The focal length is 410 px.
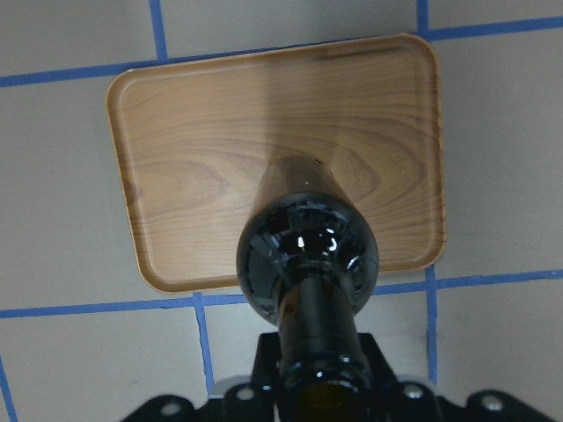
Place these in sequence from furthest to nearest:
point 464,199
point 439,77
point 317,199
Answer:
1. point 464,199
2. point 439,77
3. point 317,199

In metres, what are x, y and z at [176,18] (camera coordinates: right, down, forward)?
(-0.100, -0.177, 0.374)

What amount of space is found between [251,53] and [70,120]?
18.8 centimetres

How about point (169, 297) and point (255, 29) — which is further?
point (169, 297)

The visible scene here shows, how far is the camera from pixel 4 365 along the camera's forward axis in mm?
455

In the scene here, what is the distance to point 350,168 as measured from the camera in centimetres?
39.5

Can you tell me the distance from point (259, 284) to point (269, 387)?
0.238 feet

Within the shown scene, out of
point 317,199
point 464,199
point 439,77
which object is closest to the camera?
point 317,199

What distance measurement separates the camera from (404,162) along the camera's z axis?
393 millimetres

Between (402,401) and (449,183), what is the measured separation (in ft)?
1.066

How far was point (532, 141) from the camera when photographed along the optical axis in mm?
388

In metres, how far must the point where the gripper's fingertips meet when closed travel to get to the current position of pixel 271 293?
0.038

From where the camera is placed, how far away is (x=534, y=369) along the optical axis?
0.437m

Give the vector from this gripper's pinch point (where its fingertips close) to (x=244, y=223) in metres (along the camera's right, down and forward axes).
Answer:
(-0.053, -0.045, 0.250)

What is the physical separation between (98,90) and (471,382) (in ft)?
1.606

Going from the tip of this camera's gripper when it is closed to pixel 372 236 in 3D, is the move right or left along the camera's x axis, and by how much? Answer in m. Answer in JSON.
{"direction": "right", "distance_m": 0.032}

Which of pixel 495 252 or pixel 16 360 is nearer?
pixel 495 252

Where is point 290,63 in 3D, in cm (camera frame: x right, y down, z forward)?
(0.5, -13.6, 37.7)

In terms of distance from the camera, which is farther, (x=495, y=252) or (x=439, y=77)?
(x=495, y=252)

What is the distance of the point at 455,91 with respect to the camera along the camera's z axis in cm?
38.0

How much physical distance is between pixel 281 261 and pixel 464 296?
1.021 ft

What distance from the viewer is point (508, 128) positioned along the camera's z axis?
386 millimetres

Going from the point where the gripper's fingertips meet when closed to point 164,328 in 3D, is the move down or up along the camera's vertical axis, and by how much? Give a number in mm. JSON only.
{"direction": "down", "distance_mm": 69}

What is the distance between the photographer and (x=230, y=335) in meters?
0.438

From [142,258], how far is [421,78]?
12.81 inches

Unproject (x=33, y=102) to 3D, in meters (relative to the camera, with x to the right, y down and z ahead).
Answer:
(-0.244, -0.105, 0.394)

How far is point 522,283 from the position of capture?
41.7 cm
